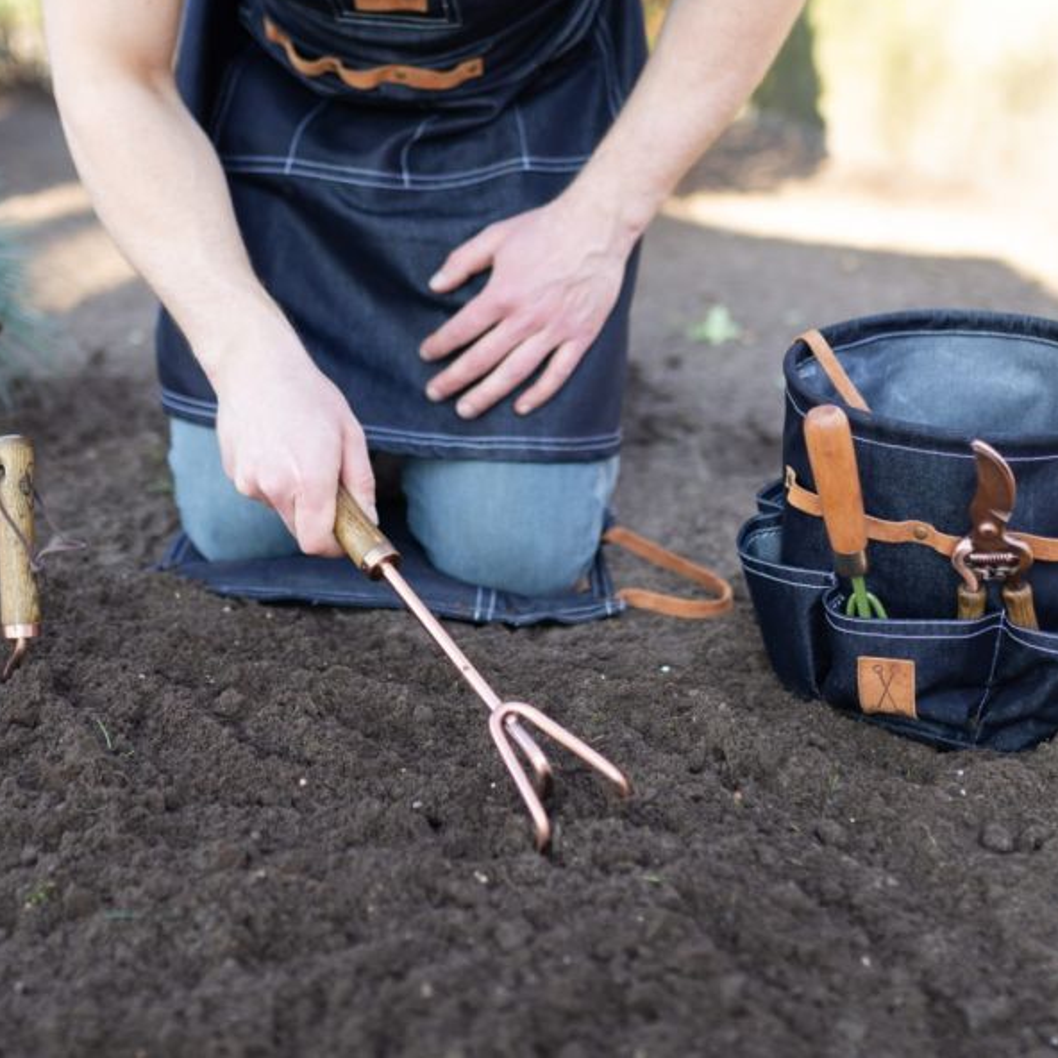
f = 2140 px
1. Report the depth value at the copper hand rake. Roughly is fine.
1.3 m.
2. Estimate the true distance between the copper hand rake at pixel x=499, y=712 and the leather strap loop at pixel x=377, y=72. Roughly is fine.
0.5 m.
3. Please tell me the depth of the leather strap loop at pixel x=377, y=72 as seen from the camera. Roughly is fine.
1.6 m.
